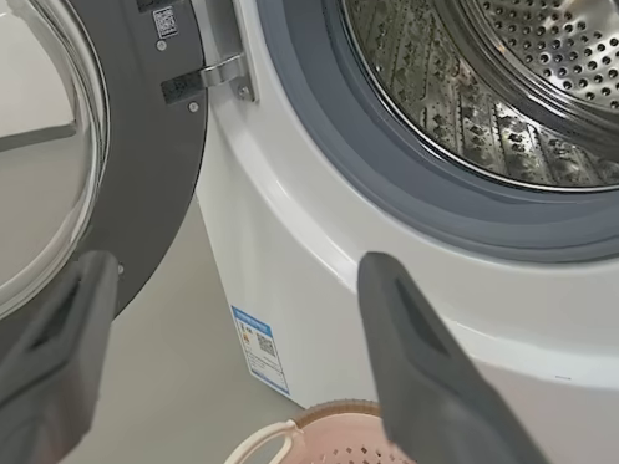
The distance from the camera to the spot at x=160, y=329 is eighty-three centimetres.
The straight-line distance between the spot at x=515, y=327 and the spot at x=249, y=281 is twenty-six centimetres.
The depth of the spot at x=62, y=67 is thirty-eight centimetres.
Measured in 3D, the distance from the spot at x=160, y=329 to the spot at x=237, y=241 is thirty-two centimetres.
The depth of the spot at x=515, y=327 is forty-three centimetres.
